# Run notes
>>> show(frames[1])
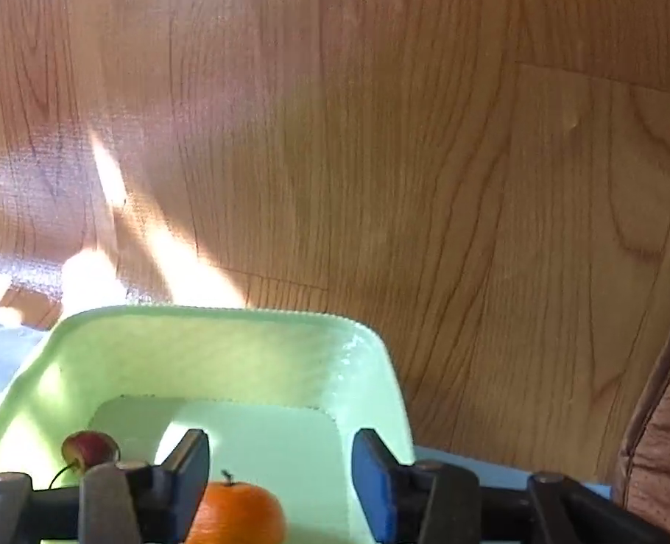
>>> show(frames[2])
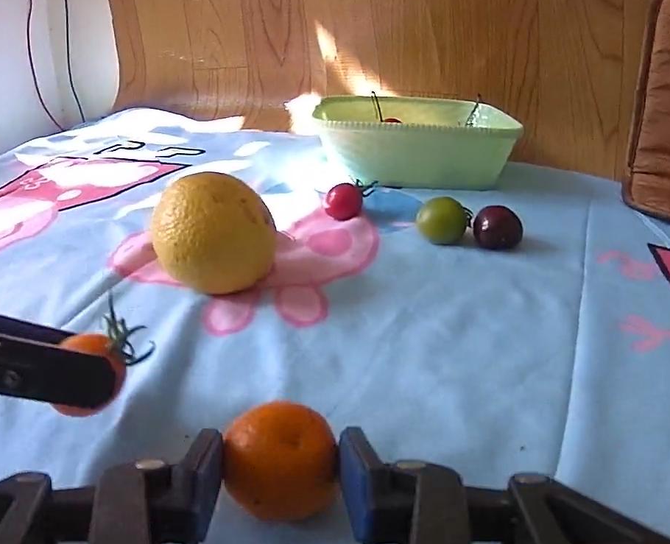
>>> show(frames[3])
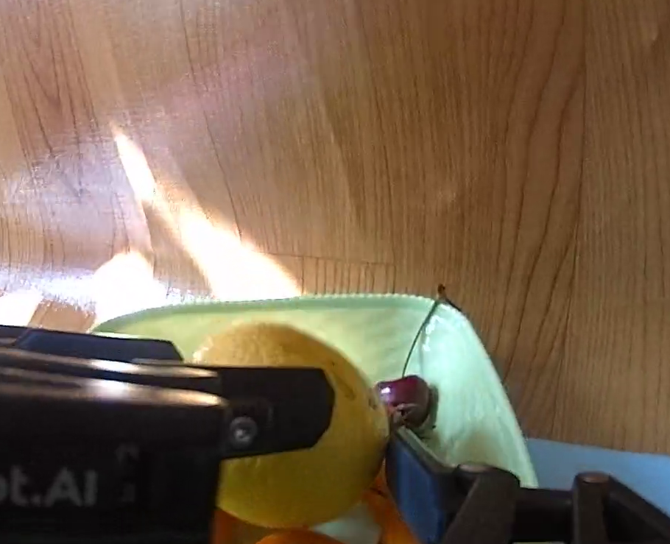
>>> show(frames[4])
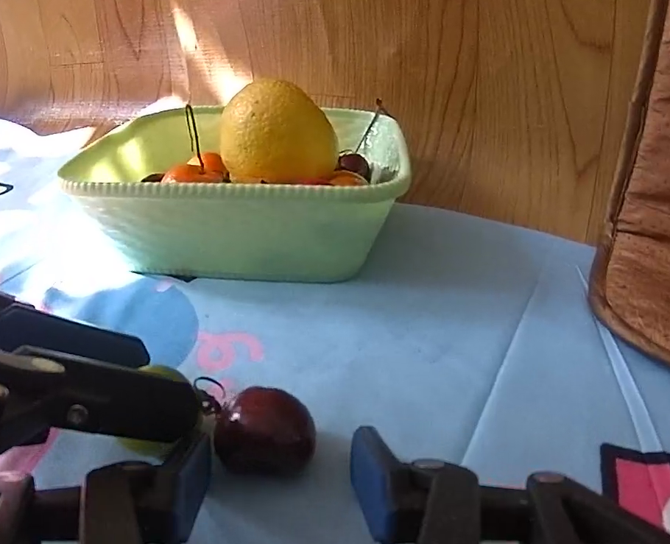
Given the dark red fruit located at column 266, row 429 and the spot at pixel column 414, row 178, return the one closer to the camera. dark red fruit located at column 266, row 429
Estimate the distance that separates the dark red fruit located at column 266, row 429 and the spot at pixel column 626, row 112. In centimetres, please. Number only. 30
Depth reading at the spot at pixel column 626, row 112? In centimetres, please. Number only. 31
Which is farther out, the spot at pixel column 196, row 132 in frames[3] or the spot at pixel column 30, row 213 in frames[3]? spot at pixel column 30, row 213 in frames[3]
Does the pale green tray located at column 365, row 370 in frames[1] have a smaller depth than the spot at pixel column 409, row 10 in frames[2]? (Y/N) Y
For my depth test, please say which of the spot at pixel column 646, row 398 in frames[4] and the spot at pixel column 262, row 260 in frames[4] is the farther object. spot at pixel column 262, row 260 in frames[4]
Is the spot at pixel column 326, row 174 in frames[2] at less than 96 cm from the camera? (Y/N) Y
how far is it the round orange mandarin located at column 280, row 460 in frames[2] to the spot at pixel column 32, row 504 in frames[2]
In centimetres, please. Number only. 7
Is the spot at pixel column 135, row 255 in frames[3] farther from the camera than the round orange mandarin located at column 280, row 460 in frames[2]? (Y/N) Y
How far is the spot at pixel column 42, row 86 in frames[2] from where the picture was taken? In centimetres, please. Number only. 78
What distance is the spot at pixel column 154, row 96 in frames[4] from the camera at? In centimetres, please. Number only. 47
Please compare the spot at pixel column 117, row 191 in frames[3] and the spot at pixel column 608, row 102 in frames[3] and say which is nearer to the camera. spot at pixel column 608, row 102 in frames[3]
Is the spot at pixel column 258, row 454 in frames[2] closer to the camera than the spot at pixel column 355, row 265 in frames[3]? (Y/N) Y
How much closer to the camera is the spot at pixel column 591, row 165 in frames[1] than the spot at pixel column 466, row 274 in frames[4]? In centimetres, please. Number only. 4
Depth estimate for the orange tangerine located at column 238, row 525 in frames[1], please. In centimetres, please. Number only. 17
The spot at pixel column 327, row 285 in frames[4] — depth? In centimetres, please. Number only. 26
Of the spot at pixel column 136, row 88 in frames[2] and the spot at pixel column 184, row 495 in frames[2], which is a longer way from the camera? spot at pixel column 136, row 88 in frames[2]
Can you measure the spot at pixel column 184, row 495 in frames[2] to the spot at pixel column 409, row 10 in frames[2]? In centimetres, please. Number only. 56
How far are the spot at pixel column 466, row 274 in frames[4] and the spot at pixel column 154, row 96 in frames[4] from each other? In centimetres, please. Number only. 35
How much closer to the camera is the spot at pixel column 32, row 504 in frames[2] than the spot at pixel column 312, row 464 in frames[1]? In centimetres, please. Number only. 19
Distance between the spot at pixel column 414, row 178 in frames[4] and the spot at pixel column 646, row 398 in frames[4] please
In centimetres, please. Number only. 24
